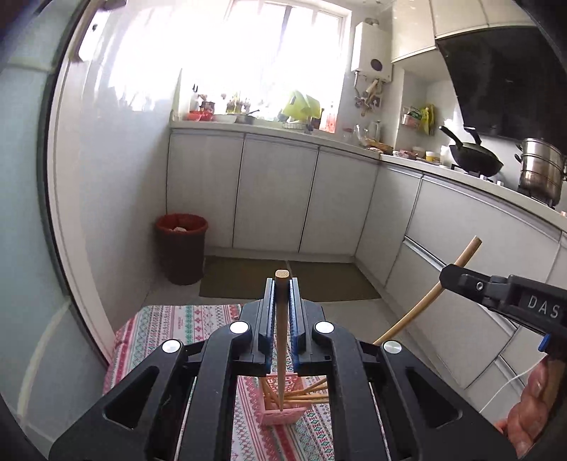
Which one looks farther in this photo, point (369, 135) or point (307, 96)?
point (369, 135)

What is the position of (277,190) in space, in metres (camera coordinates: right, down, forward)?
(-0.032, -0.220, 1.160)

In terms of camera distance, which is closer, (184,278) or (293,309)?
(293,309)

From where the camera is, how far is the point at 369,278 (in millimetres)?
1275

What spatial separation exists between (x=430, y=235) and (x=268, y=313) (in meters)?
0.957

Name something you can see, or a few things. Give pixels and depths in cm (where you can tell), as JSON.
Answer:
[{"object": "wok", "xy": [474, 160]}, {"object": "patterned tablecloth", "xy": [170, 326], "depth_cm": 45.2}, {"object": "pink slotted holder", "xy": [284, 416], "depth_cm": 25.7}, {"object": "red-lined waste bin", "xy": [181, 244], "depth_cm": 89.5}, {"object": "wooden chopstick", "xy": [281, 337]}]

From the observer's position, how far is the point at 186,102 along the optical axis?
101.4 centimetres

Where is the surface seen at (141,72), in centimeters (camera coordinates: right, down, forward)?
(-46.4, -52.0, 44.9)

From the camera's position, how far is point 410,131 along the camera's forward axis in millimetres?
1347

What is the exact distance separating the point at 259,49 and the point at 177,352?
1.930 m

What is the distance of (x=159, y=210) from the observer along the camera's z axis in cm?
98.0

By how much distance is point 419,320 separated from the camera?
0.786m

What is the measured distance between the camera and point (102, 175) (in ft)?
1.396

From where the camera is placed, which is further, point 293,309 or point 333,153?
point 333,153

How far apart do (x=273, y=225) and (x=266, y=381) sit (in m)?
0.993

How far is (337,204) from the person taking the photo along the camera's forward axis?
1252 millimetres

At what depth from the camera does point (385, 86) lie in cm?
141.3

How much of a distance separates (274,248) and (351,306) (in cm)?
56.2
